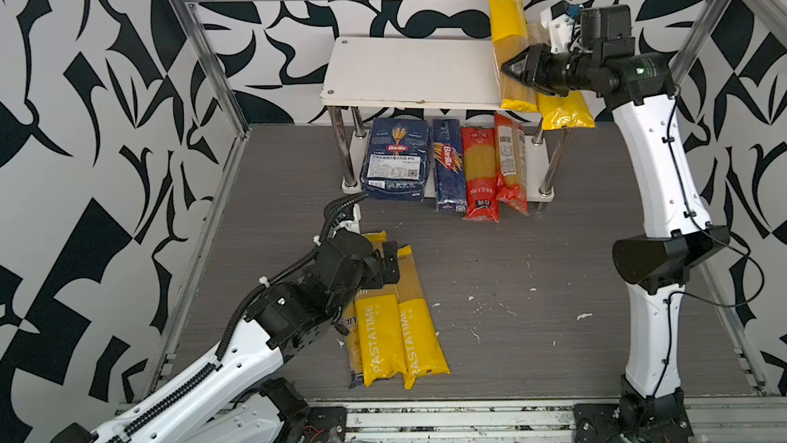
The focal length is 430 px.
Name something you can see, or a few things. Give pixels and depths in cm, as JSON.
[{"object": "dark blue Barilla pasta bag", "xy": [395, 150], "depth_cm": 99.7}, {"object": "red spaghetti bag labelled", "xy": [510, 141], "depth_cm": 105.2}, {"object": "blue Barilla spaghetti box", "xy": [447, 138], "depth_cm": 106.6}, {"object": "red spaghetti bag", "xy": [480, 171], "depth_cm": 101.6}]
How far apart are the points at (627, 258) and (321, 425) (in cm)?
58.4
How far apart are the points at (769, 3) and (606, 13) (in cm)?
49.0
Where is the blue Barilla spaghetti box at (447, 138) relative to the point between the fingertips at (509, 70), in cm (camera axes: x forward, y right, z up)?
27.9, -10.0, -10.6
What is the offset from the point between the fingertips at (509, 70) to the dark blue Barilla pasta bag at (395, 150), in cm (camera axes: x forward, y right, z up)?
21.0, -22.4, -13.7
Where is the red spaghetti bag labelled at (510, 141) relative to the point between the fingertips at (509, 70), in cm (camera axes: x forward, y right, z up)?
26.6, 5.2, -11.4
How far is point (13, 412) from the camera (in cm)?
57.8
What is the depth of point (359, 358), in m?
0.796
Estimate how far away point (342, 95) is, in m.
0.804
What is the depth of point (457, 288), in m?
0.924
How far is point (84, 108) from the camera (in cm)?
71.3
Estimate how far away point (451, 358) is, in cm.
82.3
